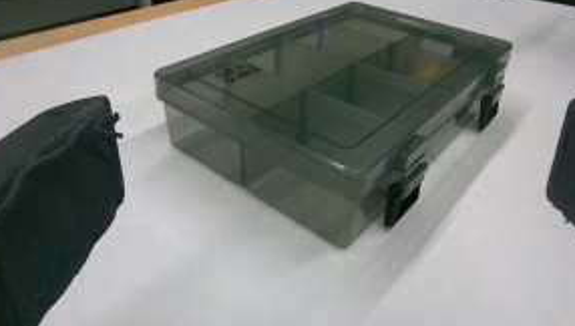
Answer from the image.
The lid located at (340, 83) has a depth from the camera of twenty-six centimetres.
Between point (107, 91) and the lid located at (340, 83), the distance is seventeen centimetres.
The depth of point (135, 164) is twenty-four centimetres.
Seen from the camera, point (549, 79) lies at a depth of thirty-five centimetres.
The distance from the camera to point (185, 147) is twenty-five centimetres.
Point (429, 111) has a depth from the camera of twenty-one centimetres.
The nearer to the camera, of point (469, 210) and point (501, 310), is point (501, 310).
